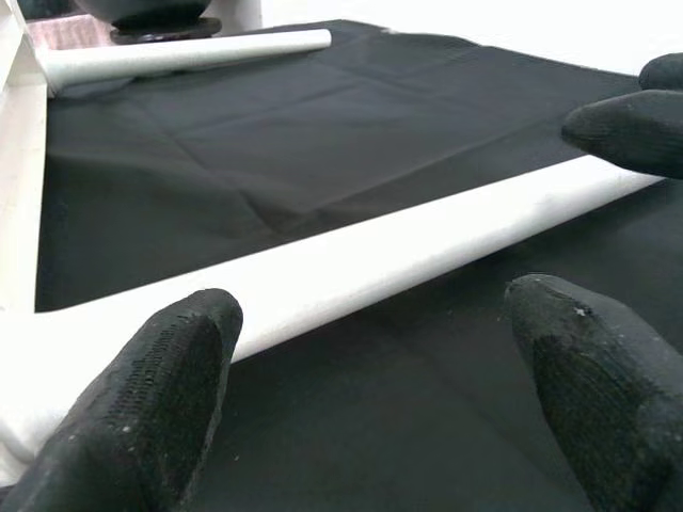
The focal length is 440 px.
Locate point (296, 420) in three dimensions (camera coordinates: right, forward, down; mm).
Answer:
(-20, 179, 69)

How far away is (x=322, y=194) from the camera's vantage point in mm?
327

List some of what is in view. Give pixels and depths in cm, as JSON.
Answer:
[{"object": "leg", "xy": [352, 256], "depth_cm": 18.1}]

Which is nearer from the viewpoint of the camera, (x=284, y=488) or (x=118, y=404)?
(x=118, y=404)

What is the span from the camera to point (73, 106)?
1.627 feet

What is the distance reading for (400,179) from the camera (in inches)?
13.54

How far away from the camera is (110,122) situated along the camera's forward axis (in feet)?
1.495

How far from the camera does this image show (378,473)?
0.161m

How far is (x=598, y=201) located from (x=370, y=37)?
57.7 centimetres

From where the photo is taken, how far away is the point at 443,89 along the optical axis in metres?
0.519

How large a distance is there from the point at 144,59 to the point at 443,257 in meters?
0.528

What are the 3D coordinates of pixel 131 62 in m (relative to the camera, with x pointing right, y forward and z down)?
(-0.269, 0.546, -0.243)

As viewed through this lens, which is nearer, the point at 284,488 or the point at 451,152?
the point at 284,488

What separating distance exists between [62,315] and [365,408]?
119 millimetres

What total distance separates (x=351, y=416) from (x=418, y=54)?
0.581 meters

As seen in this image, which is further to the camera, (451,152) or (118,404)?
(451,152)

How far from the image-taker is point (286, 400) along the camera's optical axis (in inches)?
7.36

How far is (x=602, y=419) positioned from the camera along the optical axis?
66 millimetres
